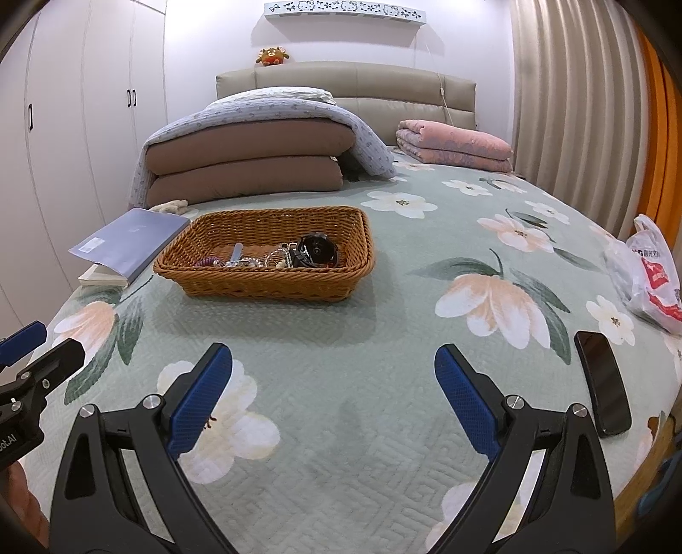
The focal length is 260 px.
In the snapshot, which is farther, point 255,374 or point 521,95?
point 521,95

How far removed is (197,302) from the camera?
1.069ft

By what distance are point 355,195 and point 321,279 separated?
0.476 metres

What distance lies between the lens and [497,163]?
1193mm

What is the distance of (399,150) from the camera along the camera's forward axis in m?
1.518

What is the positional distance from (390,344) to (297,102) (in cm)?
67.5

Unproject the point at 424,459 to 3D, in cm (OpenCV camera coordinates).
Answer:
(7.3, 14.9, 16.2)

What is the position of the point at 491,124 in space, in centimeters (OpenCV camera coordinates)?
(139.5, -130.7, 172.8)

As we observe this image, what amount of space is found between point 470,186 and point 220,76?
173.3cm

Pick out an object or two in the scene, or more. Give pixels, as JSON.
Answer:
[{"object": "white plastic bag", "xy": [648, 272]}, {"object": "purple coiled band", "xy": [208, 261]}, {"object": "black phone", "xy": [602, 381]}]

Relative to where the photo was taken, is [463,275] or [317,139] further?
[317,139]

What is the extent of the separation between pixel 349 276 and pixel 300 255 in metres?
0.086

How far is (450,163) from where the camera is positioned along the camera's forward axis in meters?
1.197

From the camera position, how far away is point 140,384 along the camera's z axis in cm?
20.9

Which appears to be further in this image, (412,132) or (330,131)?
(412,132)

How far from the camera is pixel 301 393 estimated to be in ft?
0.727

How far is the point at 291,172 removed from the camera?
0.695 metres

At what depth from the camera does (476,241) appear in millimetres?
467
